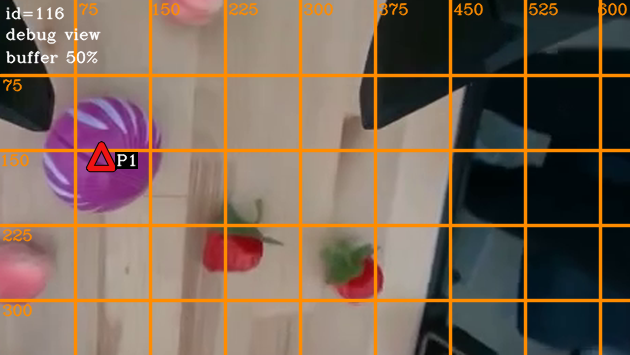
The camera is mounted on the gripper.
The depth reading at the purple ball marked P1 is 18.1 cm.
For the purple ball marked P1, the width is 4.9 cm.
